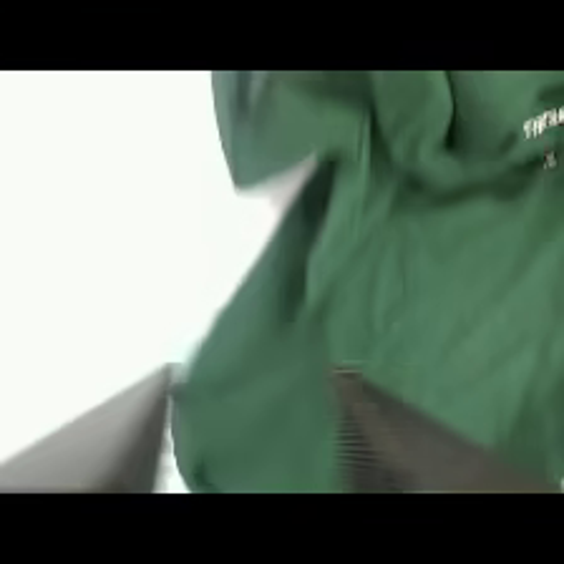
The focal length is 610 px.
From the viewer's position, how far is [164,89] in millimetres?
371

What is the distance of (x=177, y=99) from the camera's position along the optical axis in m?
0.374
